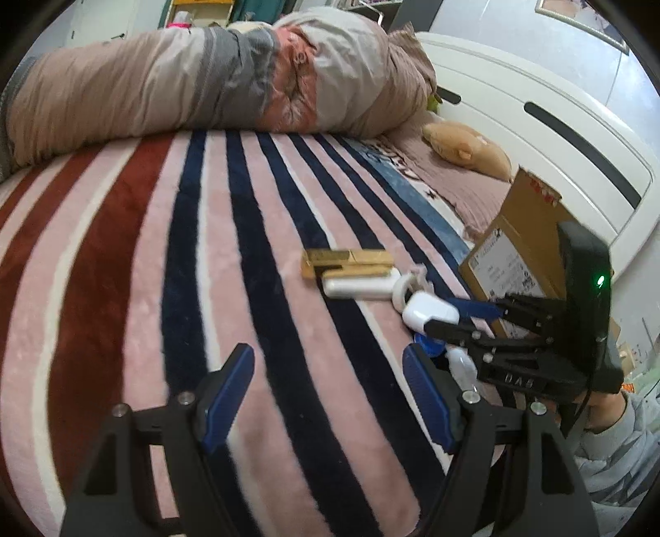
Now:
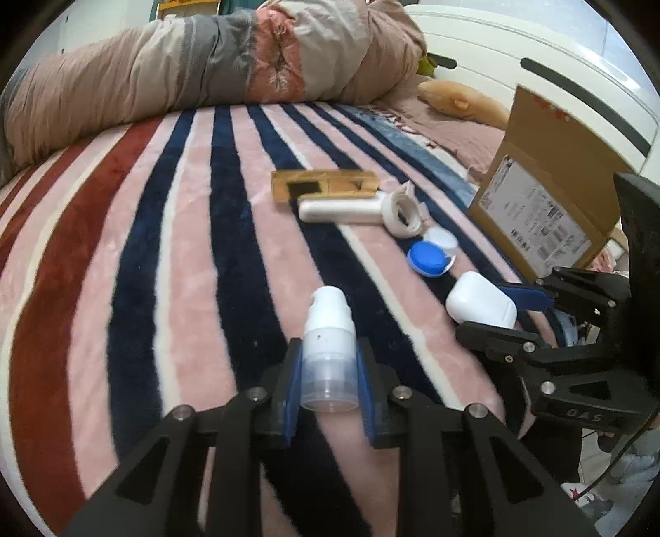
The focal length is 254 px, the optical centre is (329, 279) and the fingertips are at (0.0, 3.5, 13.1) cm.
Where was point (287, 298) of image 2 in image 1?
[322, 374]
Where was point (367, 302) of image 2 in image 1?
[382, 375]
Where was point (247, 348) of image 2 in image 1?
[297, 421]
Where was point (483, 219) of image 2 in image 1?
[469, 277]
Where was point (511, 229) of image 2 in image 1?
[490, 289]
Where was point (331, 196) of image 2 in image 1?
[352, 274]
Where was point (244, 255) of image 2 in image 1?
[284, 336]
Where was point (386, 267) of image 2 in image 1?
[395, 344]
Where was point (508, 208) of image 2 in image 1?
[491, 271]
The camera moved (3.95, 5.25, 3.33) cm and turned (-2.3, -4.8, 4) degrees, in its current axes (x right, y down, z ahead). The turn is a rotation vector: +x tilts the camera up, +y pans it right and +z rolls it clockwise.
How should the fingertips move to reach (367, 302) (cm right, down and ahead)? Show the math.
In image 1: (382, 375)
Lens distortion: too large to triangulate
Depth: about 15.5 cm
Right of the camera = (x - centre x) * depth / focal length = (367 - 329) * 15.5 / 254 = 2.3 cm
Down from the camera = (y - centre y) * depth / focal length = (302 - 279) * 15.5 / 254 = 1.4 cm
Offset = (right, down, depth) - fingertips = (2.3, 1.4, 15.5) - (0.0, 3.5, 13.1) = (2.3, -2.1, 2.4) cm
If I closed now, would that point be between the fingertips? no
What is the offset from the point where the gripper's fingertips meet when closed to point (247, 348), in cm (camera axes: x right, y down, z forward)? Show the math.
In image 1: (297, 421)
Lens distortion: significant, but it mostly cancels in the depth
Corrected for the turn = (297, 421) rotated by (2.3, 4.8, -4) degrees = (328, 408)
Disparity in x = 328 - 247 = 81 px
Pixels from centre = 328 - 329 = -1 px
Depth = (focal length * move right - pixels from centre * move ahead) / disparity = (254 * 3.95 - (-1) * 3.33) / 81 = (1003.3 - (-3.33)) / 81 = 1006.63 / 81 = 12.4 cm
Right of the camera: about -4.2 cm
Down from the camera: about 3.6 cm
Offset = (right, down, depth) - fingertips = (-4.2, 3.6, 12.4) - (0.0, 3.5, 13.1) = (-4.2, 0.1, -0.7) cm
If I closed now, would that point be between the fingertips? maybe
